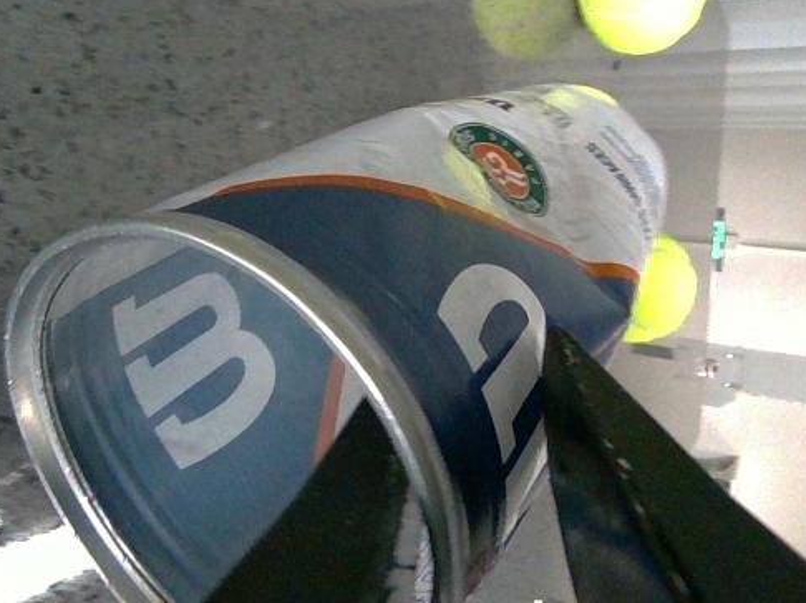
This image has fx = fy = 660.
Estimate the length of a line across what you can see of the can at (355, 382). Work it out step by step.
Actual size: about 13.2 cm
Opposite edges: (53, 498), (638, 274)
Apparent size = sqrt((638 - 53)^2 + (498 - 274)^2) = 626 px
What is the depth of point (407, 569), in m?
0.079
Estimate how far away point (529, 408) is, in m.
0.098
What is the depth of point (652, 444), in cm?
7.4
